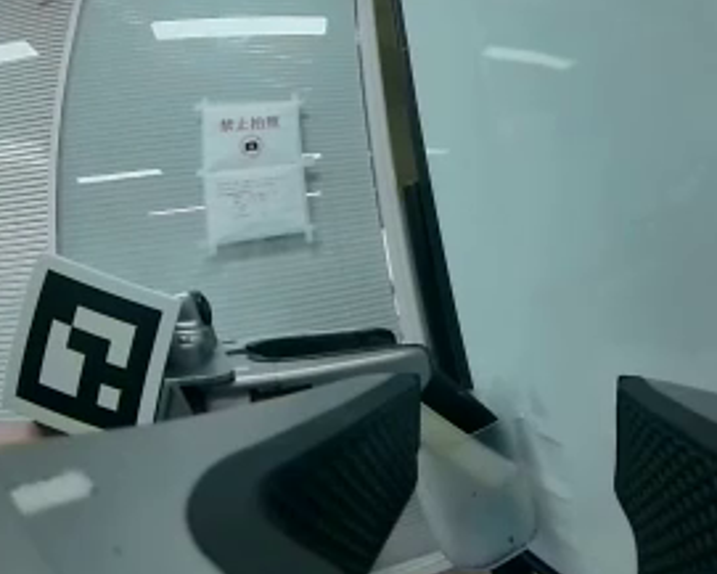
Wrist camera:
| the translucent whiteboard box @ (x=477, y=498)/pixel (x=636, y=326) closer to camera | pixel (x=636, y=326) |
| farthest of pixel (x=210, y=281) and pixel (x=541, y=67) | pixel (x=210, y=281) |
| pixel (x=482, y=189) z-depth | 0.232 m |
